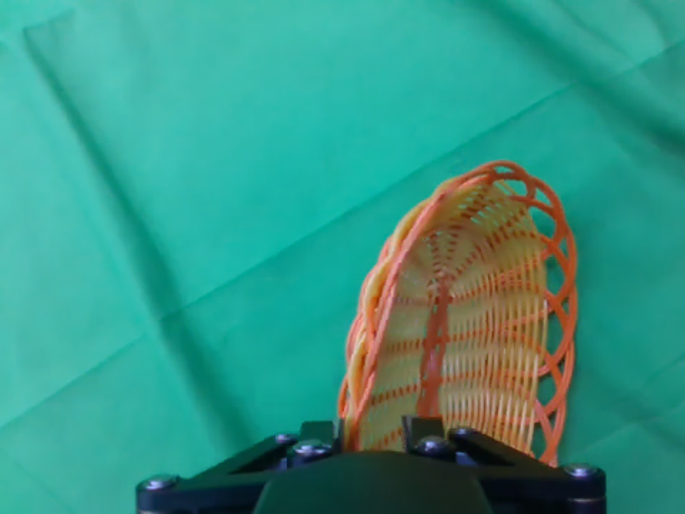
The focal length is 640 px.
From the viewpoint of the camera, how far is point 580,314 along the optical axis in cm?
34.3

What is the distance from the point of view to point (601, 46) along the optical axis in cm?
33.1

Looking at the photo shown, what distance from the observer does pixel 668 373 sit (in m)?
0.34

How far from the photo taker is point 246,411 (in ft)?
1.25

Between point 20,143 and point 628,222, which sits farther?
point 20,143

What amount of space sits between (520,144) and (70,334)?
0.927 feet

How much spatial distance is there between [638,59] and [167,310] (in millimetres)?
294

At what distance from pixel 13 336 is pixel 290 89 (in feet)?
0.73

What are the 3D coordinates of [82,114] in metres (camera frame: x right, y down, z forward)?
(-0.150, -0.082, 0.385)

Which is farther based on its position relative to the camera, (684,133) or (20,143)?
(20,143)

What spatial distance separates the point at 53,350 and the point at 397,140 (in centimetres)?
23.8

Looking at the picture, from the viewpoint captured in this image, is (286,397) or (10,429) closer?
(286,397)

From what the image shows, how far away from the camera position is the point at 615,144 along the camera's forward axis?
0.34m

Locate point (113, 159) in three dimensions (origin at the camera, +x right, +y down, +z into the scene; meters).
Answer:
(-0.132, -0.057, 0.383)

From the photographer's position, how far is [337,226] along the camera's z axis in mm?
364

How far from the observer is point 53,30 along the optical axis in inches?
15.12

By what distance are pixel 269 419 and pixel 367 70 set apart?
205mm

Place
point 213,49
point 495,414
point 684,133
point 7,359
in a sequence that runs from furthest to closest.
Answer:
point 7,359
point 213,49
point 684,133
point 495,414

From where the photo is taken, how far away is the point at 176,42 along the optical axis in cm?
37.2

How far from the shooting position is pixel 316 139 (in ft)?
1.19

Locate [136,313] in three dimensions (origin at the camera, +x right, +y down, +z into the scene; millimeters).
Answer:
(-120, 33, 387)

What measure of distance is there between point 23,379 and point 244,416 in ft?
0.45

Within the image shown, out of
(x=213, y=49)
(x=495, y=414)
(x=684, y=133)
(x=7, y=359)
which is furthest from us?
(x=7, y=359)
